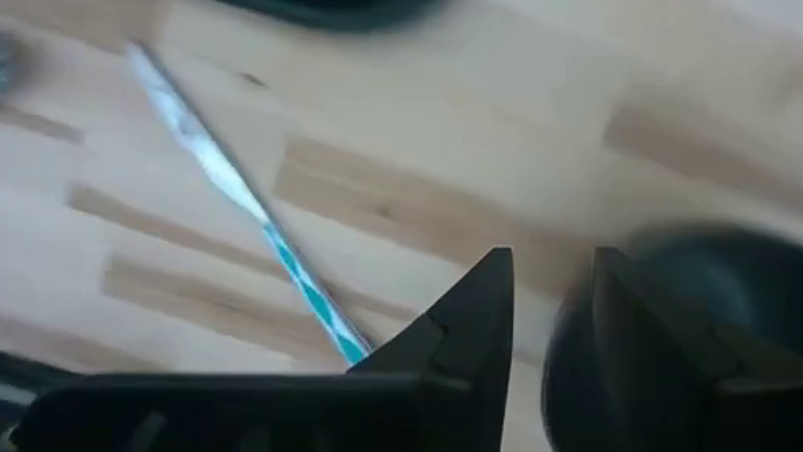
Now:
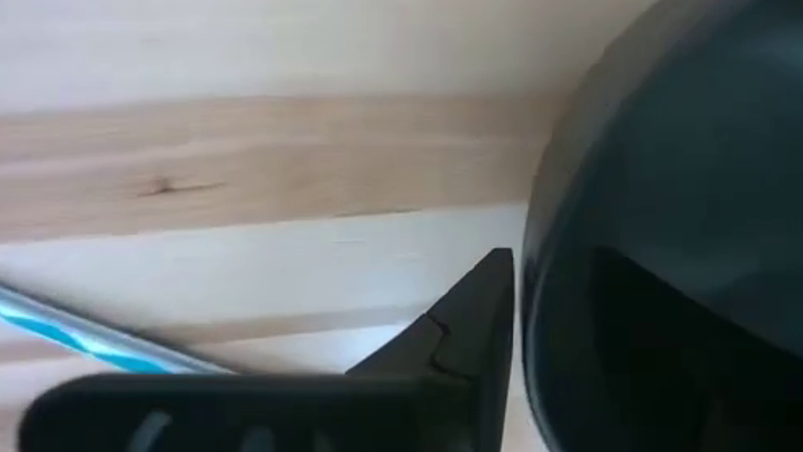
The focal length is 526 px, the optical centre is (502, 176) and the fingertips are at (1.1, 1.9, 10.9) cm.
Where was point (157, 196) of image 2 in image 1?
[378, 215]
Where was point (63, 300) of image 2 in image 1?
[301, 248]
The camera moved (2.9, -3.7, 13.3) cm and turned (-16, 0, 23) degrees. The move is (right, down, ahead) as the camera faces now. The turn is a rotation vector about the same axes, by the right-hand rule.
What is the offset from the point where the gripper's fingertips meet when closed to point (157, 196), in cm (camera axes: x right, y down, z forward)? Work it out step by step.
Match in image 1: (378, 215)
Lens distortion: small
Corrected for the turn = (378, 215) rotated by (16, 0, -23) degrees = (373, 117)
Shift in x = 373 - 157 = 216 px
Pixels from centre = 373 - 502 = -129 px
Depth = (focal length * move right - pixels from centre * move ahead) / shift = (526 * 2.9 - (-129) * 13.3) / 216 = (1525.4 - (-1715.7)) / 216 = 3241.1 / 216 = 15.0 cm
Right of the camera = (x - centre x) * depth / focal length = (157 - 502) * 15.0 / 526 = -9.8 cm
Down from the camera = (y - centre y) * depth / focal length = (196 - 176) * 15.0 / 526 = 0.6 cm
Offset = (right, down, depth) - fingertips = (-9.8, 0.6, 15.0) - (1.1, 1.9, 10.9) = (-10.9, -1.3, 4.1) cm
Between the fingers? no
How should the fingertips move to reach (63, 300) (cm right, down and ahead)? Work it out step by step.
Match in image 1: (301, 248)
Lens distortion: small
Corrected for the turn = (301, 248) rotated by (16, 0, -23) degrees = (319, 176)
Shift in x = 319 - 63 = 256 px
Pixels from centre = 319 - 502 = -183 px
Depth = (focal length * move right - pixels from centre * move ahead) / shift = (526 * 2.9 - (-183) * 13.3) / 256 = (1525.4 - (-2433.9)) / 256 = 3959.3 / 256 = 15.5 cm
Right of the camera ≈ -13.1 cm
Down from the camera ≈ 3.7 cm
Offset = (right, down, depth) - fingertips = (-13.1, 3.7, 15.5) - (1.1, 1.9, 10.9) = (-14.2, 1.8, 4.6) cm
Between the fingers? no
